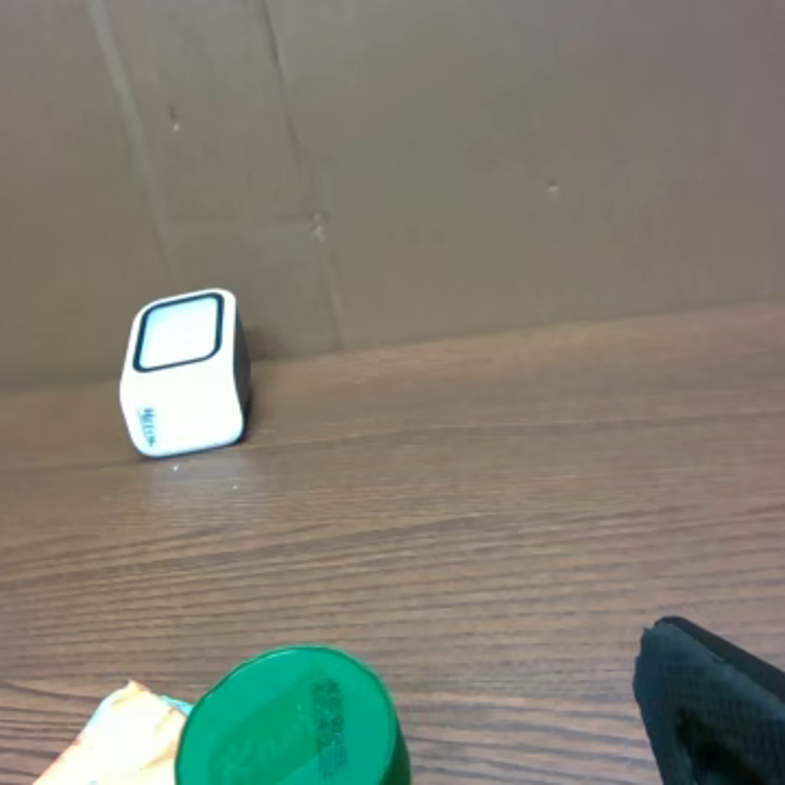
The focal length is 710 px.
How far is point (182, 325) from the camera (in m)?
0.57
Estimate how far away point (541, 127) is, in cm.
52.7
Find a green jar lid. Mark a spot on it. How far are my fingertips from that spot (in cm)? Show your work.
Where the fingertips would meet: pixel (301, 649), depth ≈ 9.5 cm
Green jar lid: pixel (293, 722), depth ≈ 20.4 cm
Forward = object depth - fingertip depth = 20.4 - 9.5 = 10.9 cm
Right of the fingertips ≈ -0.3 cm
Down from the fingertips ≈ 6.2 cm
Straight-line distance = √(forward² + right² + down²) = √(10.9² + (-0.3)² + 6.2²) = 12.5 cm
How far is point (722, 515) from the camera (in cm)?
35.0
